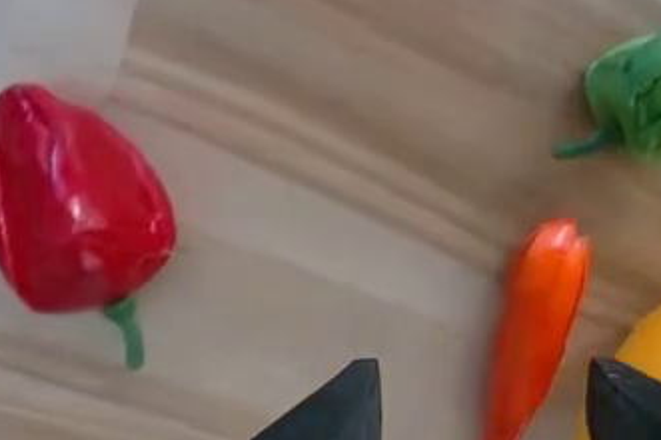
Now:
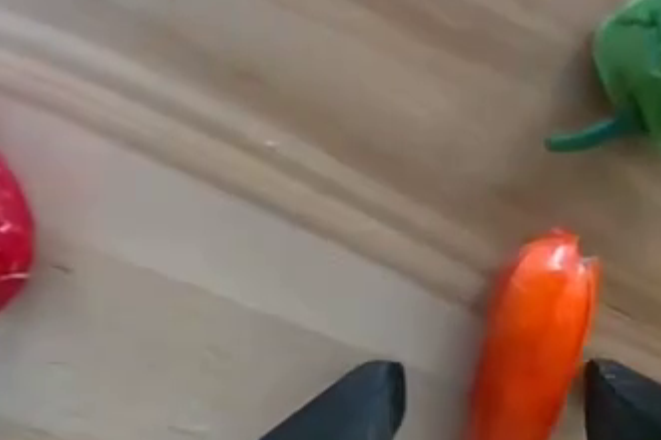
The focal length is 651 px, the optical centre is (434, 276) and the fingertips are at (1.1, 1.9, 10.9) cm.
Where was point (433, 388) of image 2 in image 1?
[464, 339]
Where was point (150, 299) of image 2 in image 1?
[253, 272]
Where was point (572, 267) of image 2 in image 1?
[571, 244]
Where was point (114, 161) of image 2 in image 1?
[230, 166]
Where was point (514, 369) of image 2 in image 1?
[527, 324]
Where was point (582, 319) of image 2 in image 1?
[578, 285]
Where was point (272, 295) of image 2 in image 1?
[343, 268]
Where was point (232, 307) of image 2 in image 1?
[313, 279]
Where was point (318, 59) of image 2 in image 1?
[385, 90]
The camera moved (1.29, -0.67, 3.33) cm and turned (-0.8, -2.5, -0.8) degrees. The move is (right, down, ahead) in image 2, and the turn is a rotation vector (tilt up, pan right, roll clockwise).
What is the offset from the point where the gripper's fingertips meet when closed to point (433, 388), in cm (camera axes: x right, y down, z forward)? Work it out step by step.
In image 1: (464, 339)
Lens distortion: small
Corrected for the turn = (464, 339) rotated by (0.8, 2.5, 0.8) degrees = (492, 331)
Shift in x = 492 − 433 = 59 px
Pixels from centre = 492 − 434 = 58 px
Depth = (focal length × move right − pixels from centre × move ahead) / shift = (651 × 1.29 − 58 × 3.33) / 59 = (839.79 − 193.14) / 59 = 646.65 / 59 = 11.0 cm
Right of the camera = (x − centre x) × depth / focal length = (433 − 434) × 11.0 / 651 = 0.0 cm
Down from the camera = (y − centre y) × depth / focal length = (388 − 276) × 11.0 / 651 = 1.9 cm
Offset = (right, down, depth) − fingertips = (0.0, 1.9, 11.0) − (1.1, 1.9, 10.9) = (-1.1, 0.0, 0.1) cm
Is that point where the fingertips would close? yes
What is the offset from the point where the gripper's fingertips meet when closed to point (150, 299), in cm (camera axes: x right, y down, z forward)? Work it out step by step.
In image 1: (253, 272)
Lens distortion: small
Corrected for the turn = (253, 272) rotated by (0.8, 2.5, 0.8) degrees = (283, 261)
Shift in x = 283 − 150 = 133 px
Pixels from centre = 283 − 434 = -151 px
Depth = (focal length × move right − pixels from centre × move ahead) / shift = (651 × 1.29 − (-151) × 3.33) / 133 = (839.79 − (-502.83)) / 133 = 1342.62 / 133 = 10.1 cm
Right of the camera = (x − centre x) × depth / focal length = (150 − 434) × 10.1 / 651 = -4.4 cm
Down from the camera = (y − centre y) × depth / focal length = (299 − 276) × 10.1 / 651 = 0.4 cm
Offset = (right, down, depth) − fingertips = (-4.4, 0.4, 10.1) − (1.1, 1.9, 10.9) = (-5.5, -1.5, -0.8) cm
Is that point where the fingertips would close? no
